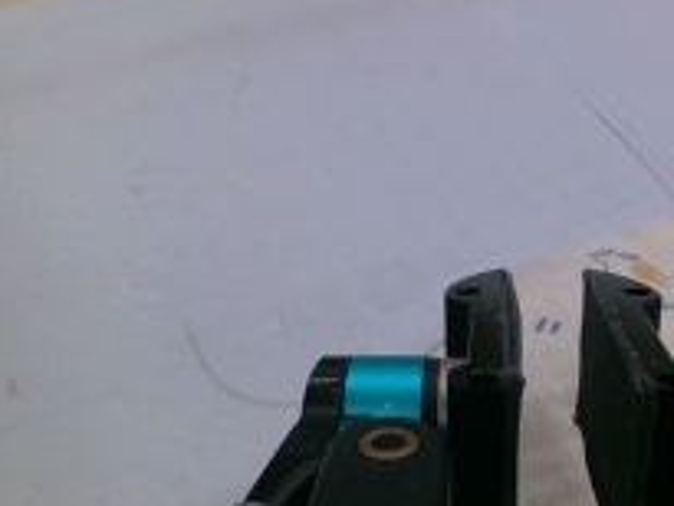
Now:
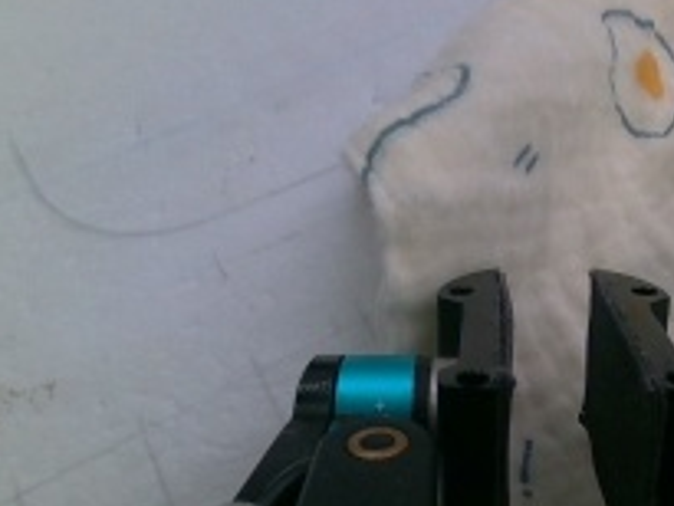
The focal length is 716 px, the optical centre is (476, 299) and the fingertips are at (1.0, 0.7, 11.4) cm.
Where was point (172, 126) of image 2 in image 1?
[307, 319]
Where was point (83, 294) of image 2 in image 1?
[236, 449]
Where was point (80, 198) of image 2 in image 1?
[236, 372]
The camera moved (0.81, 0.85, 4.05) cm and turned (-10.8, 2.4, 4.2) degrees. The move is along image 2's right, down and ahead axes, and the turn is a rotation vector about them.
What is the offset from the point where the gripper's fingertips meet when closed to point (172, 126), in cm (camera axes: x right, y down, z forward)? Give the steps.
In image 1: (307, 319)
Lens distortion: small
With the camera's turn undone = (307, 319) rotated by (10.8, -2.4, -4.2) degrees = (270, 196)
Shift in x = 270 - 172 = 98 px
Pixels from centre = 270 - 476 = -206 px
Depth = (focal length * move right - pixels from centre * move ahead) / shift = (716 * 0.81 - (-206) * 4.05) / 98 = (579.96 - (-834.3)) / 98 = 1414.26 / 98 = 14.4 cm
Right of the camera = (x - centre x) * depth / focal length = (172 - 476) * 14.4 / 716 = -6.1 cm
Down from the camera = (y - centre y) * depth / focal length = (126 - 299) * 14.4 / 716 = -3.5 cm
Offset = (right, down, depth) - fingertips = (-6.1, -3.5, 14.4) - (1.0, 0.7, 11.4) = (-7.1, -4.2, 3.0) cm
Between the fingers? no
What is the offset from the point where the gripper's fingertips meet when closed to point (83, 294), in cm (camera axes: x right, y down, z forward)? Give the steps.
In image 1: (236, 449)
Lens distortion: small
With the camera's turn undone = (236, 449) rotated by (10.8, -2.4, -4.2) degrees = (215, 331)
Shift in x = 215 - 83 = 132 px
Pixels from centre = 215 - 476 = -261 px
Depth = (focal length * move right - pixels from centre * move ahead) / shift = (716 * 0.81 - (-261) * 4.05) / 132 = (579.96 - (-1057.05)) / 132 = 1637.01 / 132 = 12.4 cm
Right of the camera = (x - centre x) * depth / focal length = (83 - 476) * 12.4 / 716 = -6.8 cm
Down from the camera = (y - centre y) * depth / focal length = (294 - 299) * 12.4 / 716 = -0.1 cm
Offset = (right, down, depth) - fingertips = (-6.8, -0.1, 12.4) - (1.0, 0.7, 11.4) = (-7.8, -0.8, 1.0) cm
Between the fingers? no
